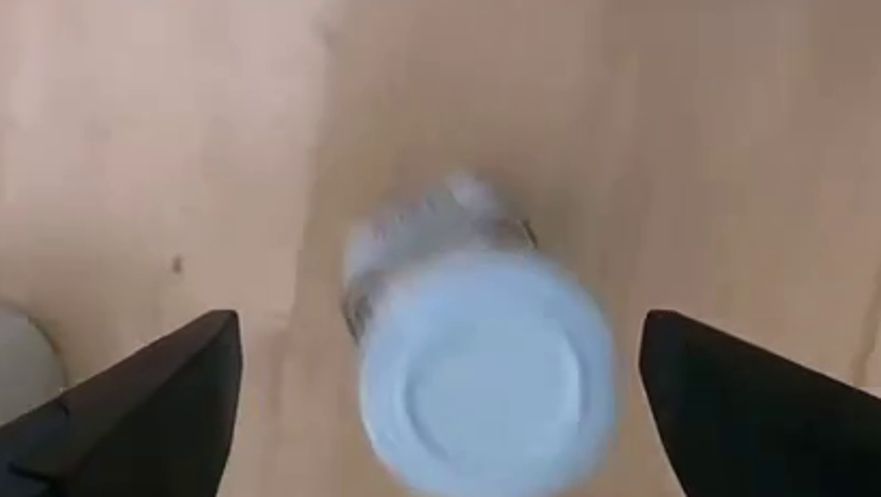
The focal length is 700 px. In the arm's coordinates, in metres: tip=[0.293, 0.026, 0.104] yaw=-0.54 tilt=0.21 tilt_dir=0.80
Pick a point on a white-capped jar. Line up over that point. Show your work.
White-capped jar: at (484, 371)
Spot straight below the gripper: (439, 346)
Error right in the picture ≈ 0.008 m
Error up in the picture ≈ -0.005 m
Picture right, in the arm's axes = (cos(yaw), sin(yaw)) = (cos(-0.54), sin(-0.54)) = (0.858, -0.514)
Picture up, in the arm's axes = (-sin(yaw), cos(yaw)) = (0.514, 0.858)
Move = error right · picture right + error up · picture up = 0.008 · (0.858, -0.514) + (-0.005) · (0.514, 0.858) = (0.004, -0.008) m
Target = tip + move = (0.293, 0.026) + (0.004, -0.008) = (0.297, 0.018) m
Distance to move = √(0.004² + (-0.008)²) = 0.009 m
Lined up already (within 0.02 m)? 0.009 < 0.02, so yes
